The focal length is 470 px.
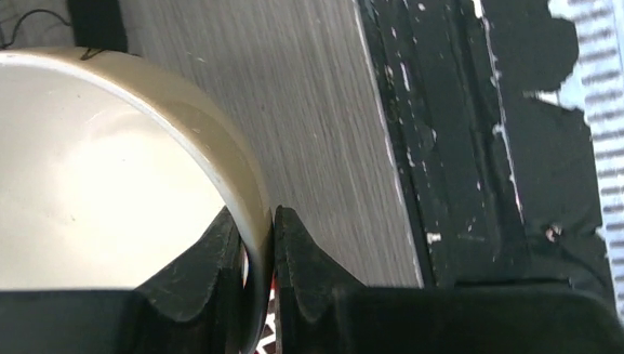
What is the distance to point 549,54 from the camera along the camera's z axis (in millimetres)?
271

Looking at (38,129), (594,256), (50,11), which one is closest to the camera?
(38,129)

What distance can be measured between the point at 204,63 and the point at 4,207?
202 mm

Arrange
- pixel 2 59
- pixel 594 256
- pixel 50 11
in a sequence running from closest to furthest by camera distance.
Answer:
pixel 2 59 → pixel 594 256 → pixel 50 11

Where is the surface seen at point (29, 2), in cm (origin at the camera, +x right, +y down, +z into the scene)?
(-23.2, -14.3, 35.4)

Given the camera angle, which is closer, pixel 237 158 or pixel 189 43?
pixel 237 158

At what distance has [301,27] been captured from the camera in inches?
12.05

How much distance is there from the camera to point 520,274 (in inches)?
12.35

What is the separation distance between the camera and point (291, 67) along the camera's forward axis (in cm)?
31.6

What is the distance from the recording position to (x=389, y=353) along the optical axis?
0.033 metres

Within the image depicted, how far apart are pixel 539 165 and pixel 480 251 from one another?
6.7 centimetres

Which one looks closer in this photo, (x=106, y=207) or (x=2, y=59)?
(x=2, y=59)

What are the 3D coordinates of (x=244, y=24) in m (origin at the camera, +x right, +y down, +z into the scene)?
(-0.047, -0.105, 0.315)

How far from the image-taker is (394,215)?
32.8cm

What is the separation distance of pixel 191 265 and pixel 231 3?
26.6cm

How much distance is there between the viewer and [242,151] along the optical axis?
12.1cm

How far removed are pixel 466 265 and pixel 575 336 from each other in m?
0.305

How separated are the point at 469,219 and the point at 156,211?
8.38 inches

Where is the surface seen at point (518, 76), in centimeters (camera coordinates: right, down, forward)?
(11.8, -5.8, 27.8)

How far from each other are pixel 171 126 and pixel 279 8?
0.759 ft

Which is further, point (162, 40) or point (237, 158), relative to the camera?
point (162, 40)

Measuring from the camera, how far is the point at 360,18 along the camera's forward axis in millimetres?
295

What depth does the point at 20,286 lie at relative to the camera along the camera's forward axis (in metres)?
0.160
